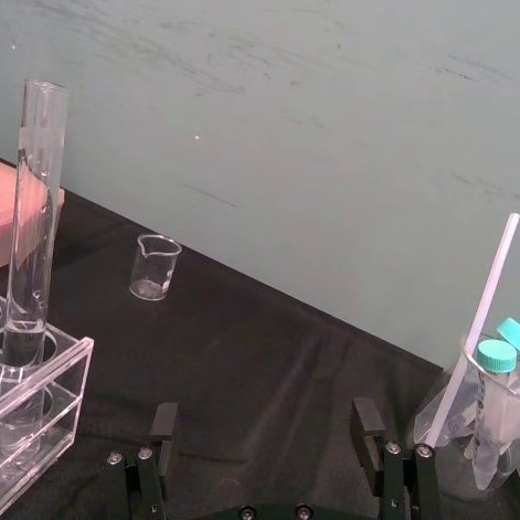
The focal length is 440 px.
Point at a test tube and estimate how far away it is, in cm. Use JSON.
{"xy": [497, 354], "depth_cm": 29.4}
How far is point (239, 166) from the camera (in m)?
0.752
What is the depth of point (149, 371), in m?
0.318
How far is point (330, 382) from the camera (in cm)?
37.5
